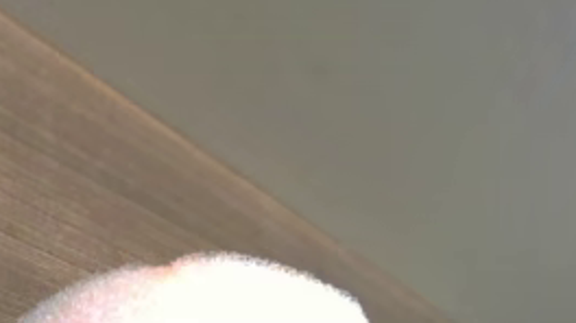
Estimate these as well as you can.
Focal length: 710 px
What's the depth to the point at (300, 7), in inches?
19.3 inches
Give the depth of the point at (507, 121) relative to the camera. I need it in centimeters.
57.7 centimeters
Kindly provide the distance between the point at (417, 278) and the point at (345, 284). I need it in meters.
0.112 meters
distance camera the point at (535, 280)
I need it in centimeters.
71.9 centimeters
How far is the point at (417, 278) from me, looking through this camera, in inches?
27.5 inches
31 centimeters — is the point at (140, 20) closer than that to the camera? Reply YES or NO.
NO
